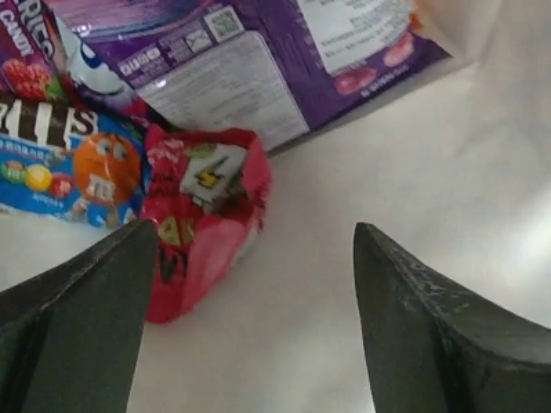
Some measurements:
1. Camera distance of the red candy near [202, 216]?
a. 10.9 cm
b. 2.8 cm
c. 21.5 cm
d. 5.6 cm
c
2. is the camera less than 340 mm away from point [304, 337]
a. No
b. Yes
b
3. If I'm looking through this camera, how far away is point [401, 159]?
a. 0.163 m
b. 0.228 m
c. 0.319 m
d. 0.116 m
b
